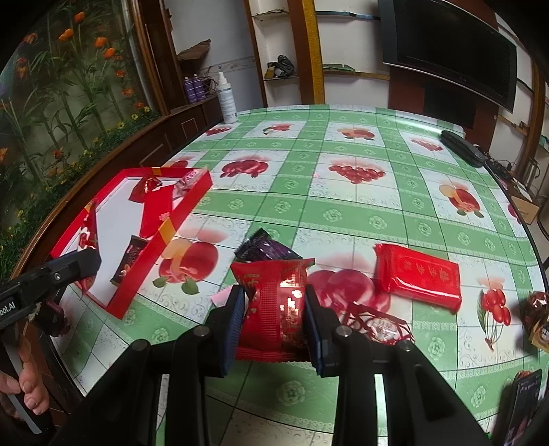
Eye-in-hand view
Query: How much further from the lens than point <155, 249> is point <395, 162>? Roughly is fine. Reply in plain English.
Result: 8cm behind.
Query: Need to know how much deeper point <203, 313> is than point <399, 281>. Roughly is fine. Reply in plain English.
Result: By about 3cm.
Query: What's the z-distance of point <148, 266> from the camera? Roughly is fine. Reply in plain English.
Result: Looks like 23cm.
Query: From the camera, how far is point <203, 97>? Roughly is fine. Reply in plain English.
Result: Looks like 124cm.
